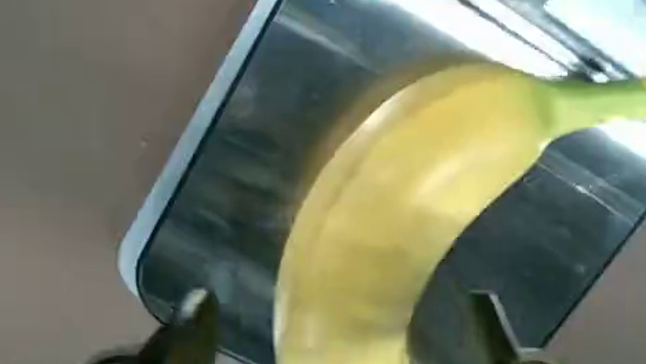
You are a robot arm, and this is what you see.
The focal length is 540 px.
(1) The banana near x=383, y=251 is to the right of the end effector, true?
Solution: yep
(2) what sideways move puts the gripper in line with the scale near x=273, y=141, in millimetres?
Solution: Close to 24 millimetres to the left.
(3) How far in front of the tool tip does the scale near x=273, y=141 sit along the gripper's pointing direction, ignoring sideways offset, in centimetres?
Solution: Approx. 2.5 centimetres.
